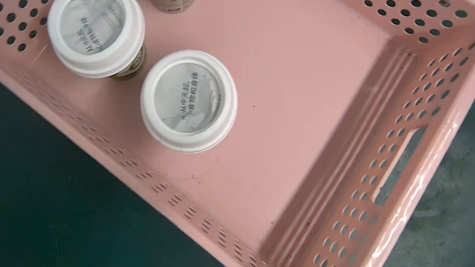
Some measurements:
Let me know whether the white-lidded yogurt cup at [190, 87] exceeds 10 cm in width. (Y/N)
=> N.
